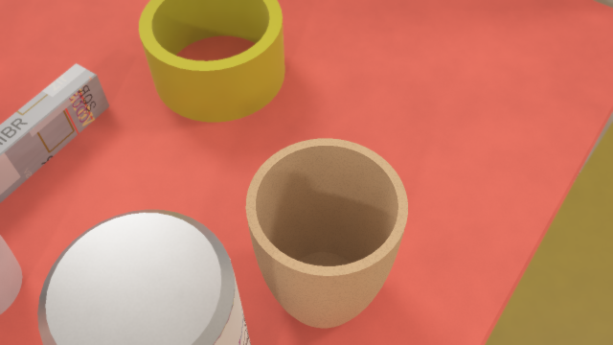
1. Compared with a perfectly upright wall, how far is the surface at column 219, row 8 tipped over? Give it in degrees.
0
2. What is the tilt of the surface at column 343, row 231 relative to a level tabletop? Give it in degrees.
77
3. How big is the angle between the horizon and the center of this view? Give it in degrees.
55
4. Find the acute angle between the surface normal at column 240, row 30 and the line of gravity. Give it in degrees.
90
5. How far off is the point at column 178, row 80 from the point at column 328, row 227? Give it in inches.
5.3
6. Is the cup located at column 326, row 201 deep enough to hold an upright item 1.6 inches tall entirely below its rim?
Yes.
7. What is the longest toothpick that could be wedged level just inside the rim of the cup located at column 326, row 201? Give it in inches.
2.4
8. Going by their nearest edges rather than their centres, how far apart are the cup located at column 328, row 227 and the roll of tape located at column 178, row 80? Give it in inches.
3.9
